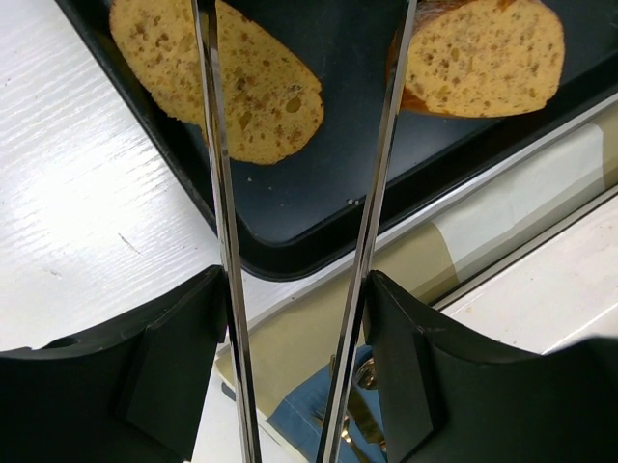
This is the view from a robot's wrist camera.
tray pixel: (328, 144)
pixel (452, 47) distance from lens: 21.2 cm
